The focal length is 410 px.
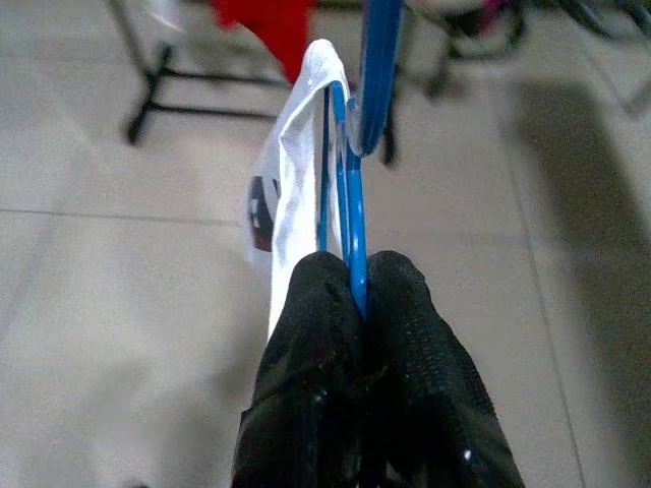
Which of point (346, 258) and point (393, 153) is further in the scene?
point (393, 153)

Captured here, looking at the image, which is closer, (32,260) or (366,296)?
(366,296)

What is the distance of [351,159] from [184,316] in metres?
0.79

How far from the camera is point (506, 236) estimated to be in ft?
2.93

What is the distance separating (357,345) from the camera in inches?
2.61

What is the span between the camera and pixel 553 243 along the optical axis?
892 mm

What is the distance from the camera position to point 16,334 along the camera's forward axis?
31.52 inches

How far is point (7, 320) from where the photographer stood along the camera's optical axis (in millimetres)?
812

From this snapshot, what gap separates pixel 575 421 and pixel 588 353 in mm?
136

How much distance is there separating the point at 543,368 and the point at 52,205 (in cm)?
109.5

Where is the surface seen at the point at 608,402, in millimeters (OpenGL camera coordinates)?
(543, -316, -781)

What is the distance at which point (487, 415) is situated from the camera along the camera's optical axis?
5.7 cm

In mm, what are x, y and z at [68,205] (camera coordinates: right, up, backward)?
(-576, 72, -907)

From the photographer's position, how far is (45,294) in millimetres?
830

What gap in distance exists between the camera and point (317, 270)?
7.9 cm

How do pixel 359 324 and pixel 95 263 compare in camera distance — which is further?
pixel 95 263

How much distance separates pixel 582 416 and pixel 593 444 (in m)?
0.05

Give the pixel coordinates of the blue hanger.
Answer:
[350, 193]
